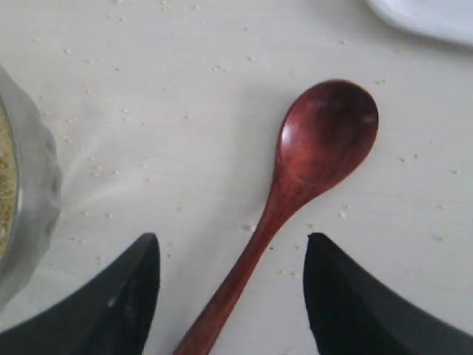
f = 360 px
(1) If the silver bowl at x=38, y=173 were nudged toward the picture's centre line, which way would it travel, right or left?
Solution: right
(2) In the picture, is moving to the white tray at x=437, y=18 from the centre a move towards or away from the right edge?
Solution: towards
(3) Does dragging the reddish-brown wooden spoon at x=329, y=129 rightward take it away from the middle of the image?
Solution: yes
